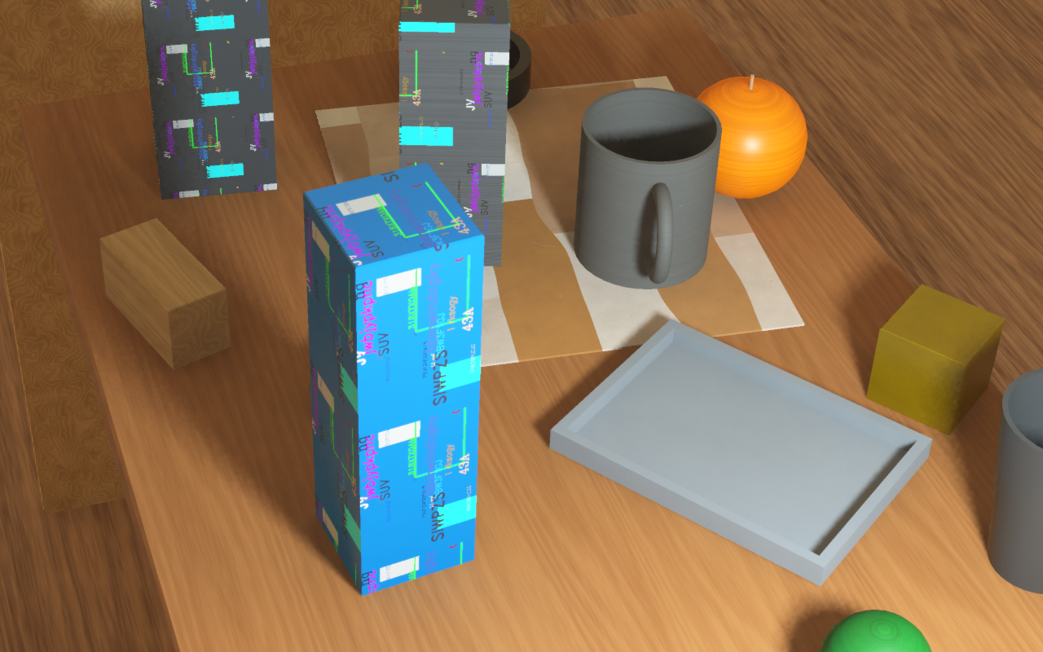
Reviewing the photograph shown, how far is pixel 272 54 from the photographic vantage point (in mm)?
1787

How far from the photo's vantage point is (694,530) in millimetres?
1070

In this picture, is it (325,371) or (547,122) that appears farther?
(547,122)

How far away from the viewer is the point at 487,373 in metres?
1.166

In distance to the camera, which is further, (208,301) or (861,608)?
(208,301)

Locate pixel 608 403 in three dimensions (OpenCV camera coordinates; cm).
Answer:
(5.1, 4.5, 114.3)

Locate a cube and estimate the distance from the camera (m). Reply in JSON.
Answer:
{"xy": [935, 359], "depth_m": 1.115}

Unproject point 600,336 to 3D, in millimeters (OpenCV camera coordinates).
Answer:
(49, 6, 1196)

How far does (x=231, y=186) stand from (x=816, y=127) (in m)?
1.499

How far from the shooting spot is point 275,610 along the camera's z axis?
3.323 feet

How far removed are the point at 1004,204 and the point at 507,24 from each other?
1537 millimetres

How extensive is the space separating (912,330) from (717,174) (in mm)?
207

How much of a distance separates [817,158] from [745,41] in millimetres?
306

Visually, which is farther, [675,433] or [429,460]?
[675,433]

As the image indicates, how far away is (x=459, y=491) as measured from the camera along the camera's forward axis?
100.8cm

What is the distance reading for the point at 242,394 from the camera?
1.144m

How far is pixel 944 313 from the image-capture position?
1141 mm

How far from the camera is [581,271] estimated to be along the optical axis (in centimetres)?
124.5
